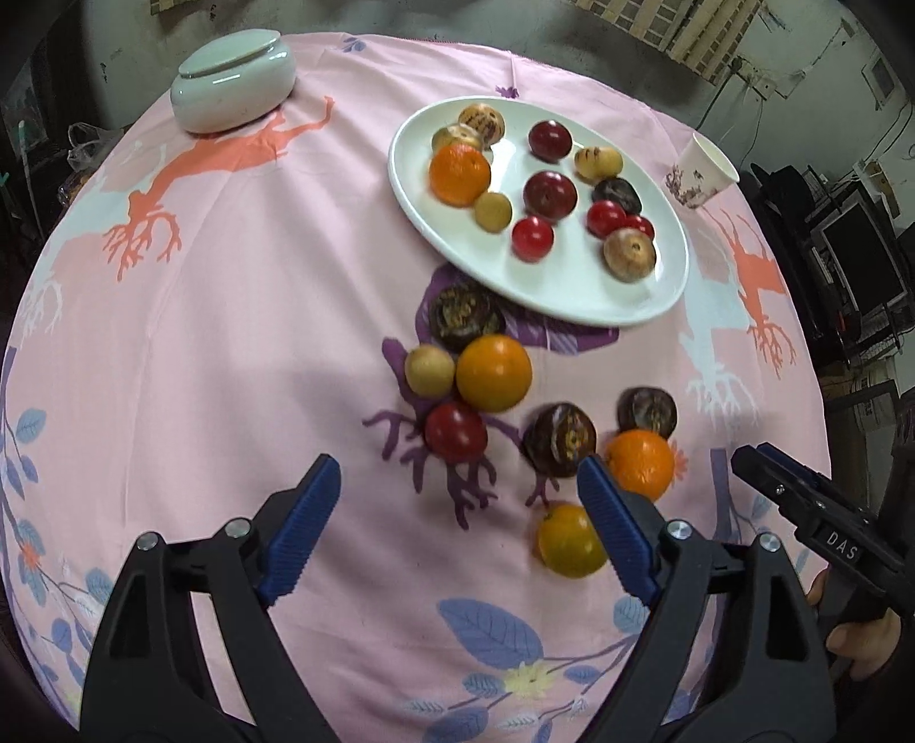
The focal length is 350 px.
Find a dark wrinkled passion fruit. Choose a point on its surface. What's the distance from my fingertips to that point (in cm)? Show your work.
Where the fingertips would meet: pixel (457, 455), depth ~ 13.1 cm
Dark wrinkled passion fruit: pixel (466, 314), depth ~ 19.2 cm
Ahead = object depth - fingertip depth = 19.2 - 13.1 = 6.1 cm
Right of the fingertips ~ 0.5 cm
Down from the fingertips ~ -6.2 cm
Total distance = sqrt(ahead**2 + right**2 + down**2) = sqrt(6.1**2 + 0.5**2 + (-6.2)**2) = 8.7 cm
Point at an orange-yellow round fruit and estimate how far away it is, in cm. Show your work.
Pixel: (493, 373)
Opposite edges: (465, 402), (522, 346)
Size in pixels = sqrt((522 - 465)**2 + (402 - 346)**2) = 80 px
Physical size ~ 3.9 cm
Distance from the camera = focal length * physical size / size in pixels = 350 * 3.9 / 80 = 17.1 cm
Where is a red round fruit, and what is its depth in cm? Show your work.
Pixel: (455, 432)
Opposite edges: (427, 414), (484, 452)
Size in pixels = sqrt((484 - 427)**2 + (452 - 414)**2) = 69 px
Physical size ~ 3.4 cm
Distance from the camera = focal length * physical size / size in pixels = 350 * 3.4 / 69 = 17.2 cm
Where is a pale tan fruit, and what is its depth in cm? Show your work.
Pixel: (430, 371)
Opposite edges: (425, 397), (432, 345)
Size in pixels = sqrt((432 - 425)**2 + (397 - 345)**2) = 52 px
Physical size ~ 2.7 cm
Distance from the camera = focal length * physical size / size in pixels = 350 * 2.7 / 52 = 18.2 cm
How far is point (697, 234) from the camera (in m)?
0.314
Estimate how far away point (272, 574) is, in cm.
6.1
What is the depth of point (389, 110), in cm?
27.7
